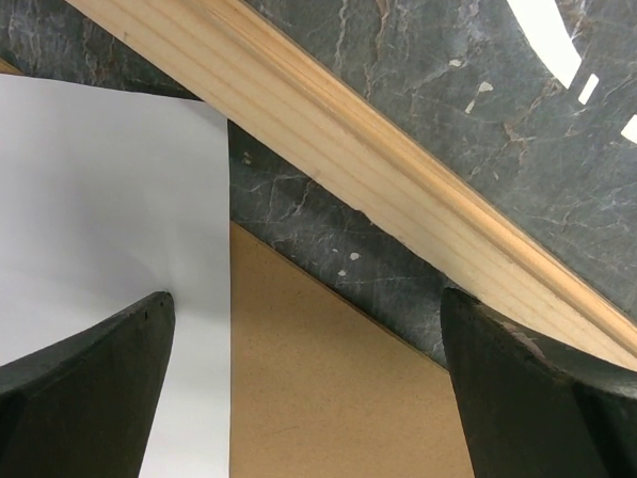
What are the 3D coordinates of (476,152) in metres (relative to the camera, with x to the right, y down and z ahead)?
(0.044, -0.024, 0.129)

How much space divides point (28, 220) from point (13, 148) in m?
0.023

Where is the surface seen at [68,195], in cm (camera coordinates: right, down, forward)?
(-7.4, -1.3, 13.5)

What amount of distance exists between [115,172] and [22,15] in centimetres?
4.4

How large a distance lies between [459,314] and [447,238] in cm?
2.2

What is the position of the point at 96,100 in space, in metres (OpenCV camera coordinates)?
(-0.059, -0.037, 0.122)

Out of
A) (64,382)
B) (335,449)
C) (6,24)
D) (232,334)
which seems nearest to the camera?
(64,382)

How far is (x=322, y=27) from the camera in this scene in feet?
0.372

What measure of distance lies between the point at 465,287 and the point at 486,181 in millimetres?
31

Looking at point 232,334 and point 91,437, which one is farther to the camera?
point 232,334

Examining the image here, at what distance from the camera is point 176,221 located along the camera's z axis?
0.139 m

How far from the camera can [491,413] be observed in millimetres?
107

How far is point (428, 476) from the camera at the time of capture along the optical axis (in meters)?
0.197

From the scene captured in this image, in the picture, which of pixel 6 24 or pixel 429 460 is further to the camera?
pixel 429 460

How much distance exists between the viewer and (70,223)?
5.50 inches

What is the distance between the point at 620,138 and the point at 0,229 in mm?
184

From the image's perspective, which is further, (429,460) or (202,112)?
(429,460)

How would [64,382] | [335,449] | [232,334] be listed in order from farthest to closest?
[335,449], [232,334], [64,382]

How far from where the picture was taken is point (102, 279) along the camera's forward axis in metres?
0.150

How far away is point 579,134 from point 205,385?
0.149m

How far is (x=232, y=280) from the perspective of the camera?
0.489 ft

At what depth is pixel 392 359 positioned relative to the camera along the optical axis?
0.164 meters

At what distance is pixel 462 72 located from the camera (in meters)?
0.118
